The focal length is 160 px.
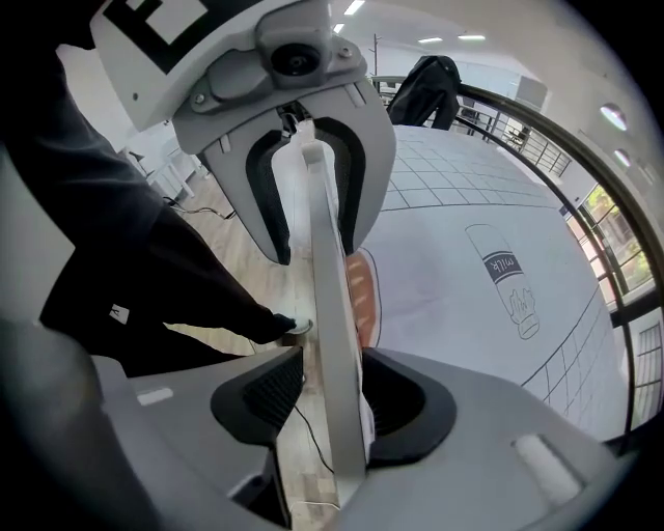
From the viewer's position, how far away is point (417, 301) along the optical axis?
159 millimetres

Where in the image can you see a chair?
(431,85)

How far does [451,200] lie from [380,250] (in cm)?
18.7

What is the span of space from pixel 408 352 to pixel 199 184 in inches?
128.59

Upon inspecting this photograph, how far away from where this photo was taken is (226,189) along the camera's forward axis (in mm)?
75

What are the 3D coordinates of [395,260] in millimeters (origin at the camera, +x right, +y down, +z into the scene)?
(78, -10, 186)

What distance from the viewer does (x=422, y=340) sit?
0.14m

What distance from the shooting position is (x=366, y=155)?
2.77 inches

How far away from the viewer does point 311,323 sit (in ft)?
2.90

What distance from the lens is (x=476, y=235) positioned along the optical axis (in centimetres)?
19.1

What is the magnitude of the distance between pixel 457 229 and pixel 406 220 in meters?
0.08

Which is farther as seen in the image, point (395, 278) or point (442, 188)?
point (442, 188)

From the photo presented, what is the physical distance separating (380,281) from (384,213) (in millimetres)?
114

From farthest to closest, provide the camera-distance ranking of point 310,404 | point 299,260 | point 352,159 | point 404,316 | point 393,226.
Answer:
point 299,260 > point 310,404 > point 393,226 > point 404,316 > point 352,159

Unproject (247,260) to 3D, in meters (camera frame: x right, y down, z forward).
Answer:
(-0.643, -0.060, 1.099)

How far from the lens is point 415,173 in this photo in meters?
0.28

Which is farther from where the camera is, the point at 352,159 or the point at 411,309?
the point at 411,309

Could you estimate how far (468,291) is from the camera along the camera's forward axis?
155mm
